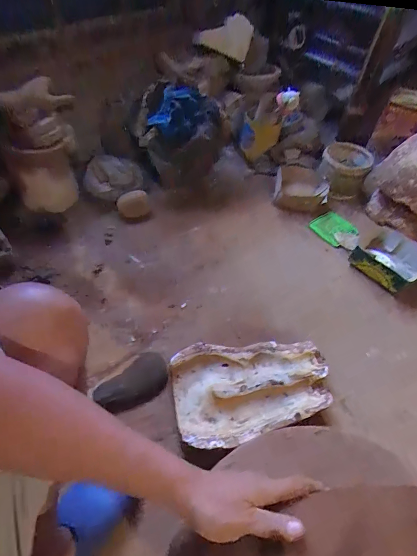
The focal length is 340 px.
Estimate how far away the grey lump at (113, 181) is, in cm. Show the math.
Opposite edges: (83, 180), (144, 180)
Real span: about 22.2 cm
Span in pixels = 144 - 83 = 61 px
Depth = focal length * real span / span in pixels = 340 * 22.2 / 61 = 123.7 cm
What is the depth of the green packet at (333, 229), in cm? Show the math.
Opposite edges: (308, 225), (358, 234)
Real span: about 18.0 cm
Span in pixels = sqrt((358 - 308)^2 + (234 - 225)^2) = 51 px
Depth = focal length * real span / span in pixels = 340 * 18.0 / 51 = 120.0 cm
